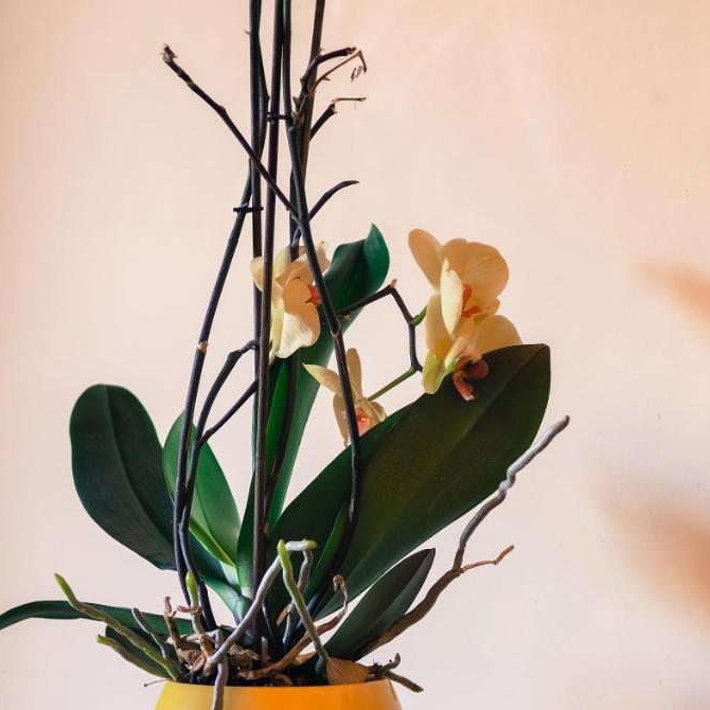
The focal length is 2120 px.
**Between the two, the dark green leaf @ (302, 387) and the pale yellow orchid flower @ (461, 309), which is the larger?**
Larger one: the dark green leaf.

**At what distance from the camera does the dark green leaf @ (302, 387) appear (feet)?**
Depth: 4.1 ft.

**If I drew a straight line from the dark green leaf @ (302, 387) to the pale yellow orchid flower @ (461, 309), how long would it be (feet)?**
Roughly 0.4 ft.

